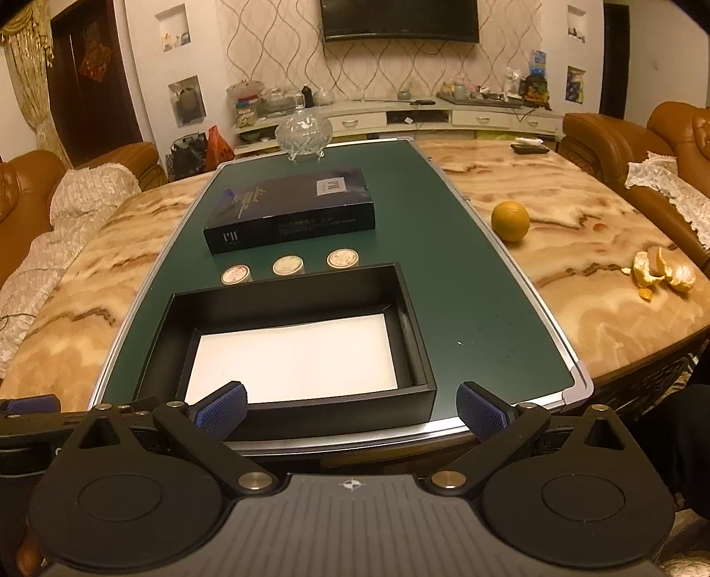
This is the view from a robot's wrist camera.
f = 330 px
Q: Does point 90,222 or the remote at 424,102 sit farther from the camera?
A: remote at 424,102
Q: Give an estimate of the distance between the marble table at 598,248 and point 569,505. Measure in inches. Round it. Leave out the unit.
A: 24
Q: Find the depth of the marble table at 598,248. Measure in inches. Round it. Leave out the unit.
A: 19
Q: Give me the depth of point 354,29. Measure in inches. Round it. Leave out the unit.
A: 64
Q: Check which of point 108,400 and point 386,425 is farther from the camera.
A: point 108,400
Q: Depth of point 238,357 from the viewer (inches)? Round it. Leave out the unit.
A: 14
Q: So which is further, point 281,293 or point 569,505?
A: point 281,293
